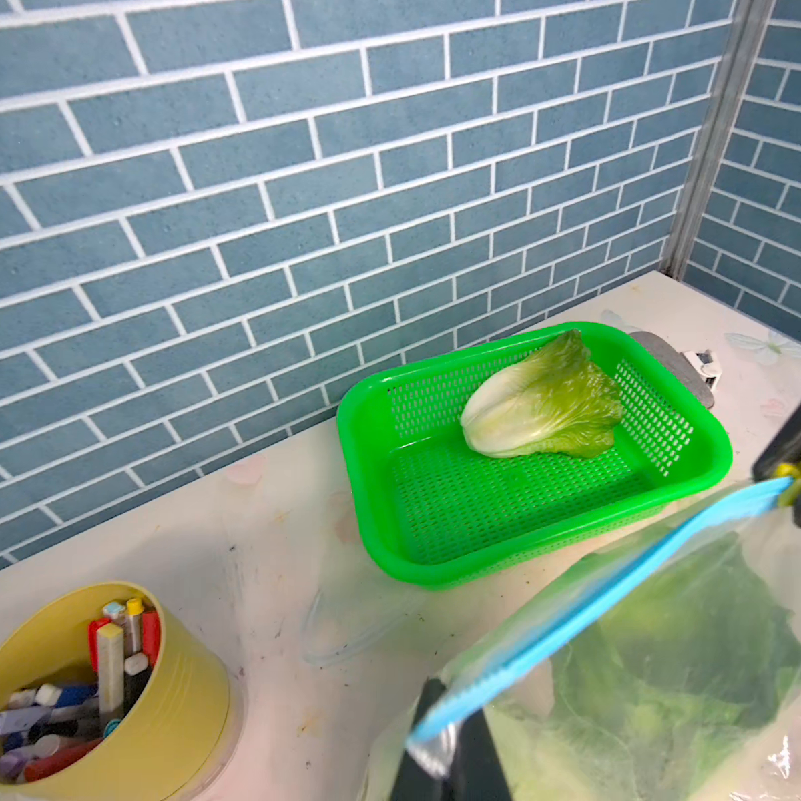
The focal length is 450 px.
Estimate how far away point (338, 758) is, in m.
0.372
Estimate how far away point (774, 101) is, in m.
0.651
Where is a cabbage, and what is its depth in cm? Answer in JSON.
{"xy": [549, 404], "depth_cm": 50.5}
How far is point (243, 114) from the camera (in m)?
0.399
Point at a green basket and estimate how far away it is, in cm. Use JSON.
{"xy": [459, 512], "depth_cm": 51.5}
